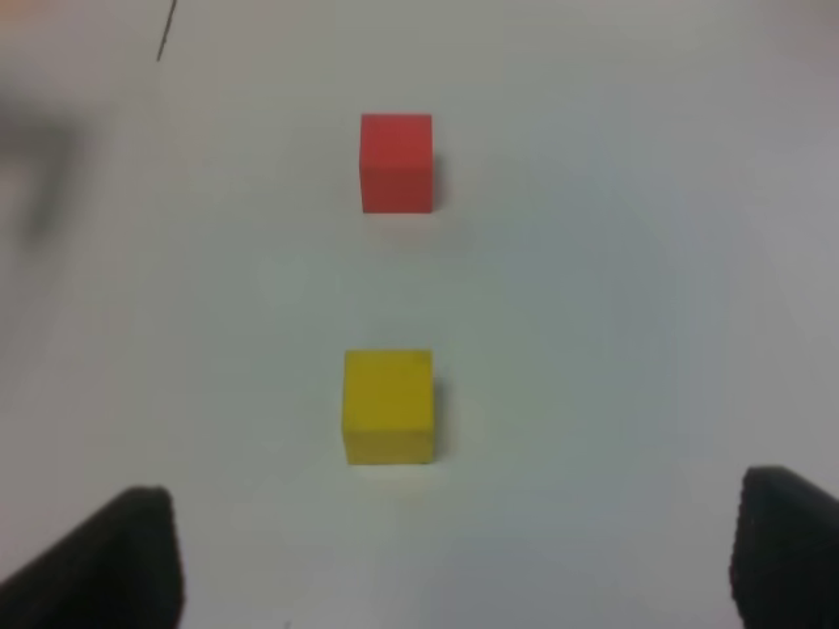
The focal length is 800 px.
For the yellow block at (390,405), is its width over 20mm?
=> Yes
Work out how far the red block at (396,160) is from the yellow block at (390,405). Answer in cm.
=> Roughly 15cm
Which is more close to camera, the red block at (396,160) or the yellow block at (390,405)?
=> The yellow block
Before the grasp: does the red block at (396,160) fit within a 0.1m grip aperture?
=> Yes
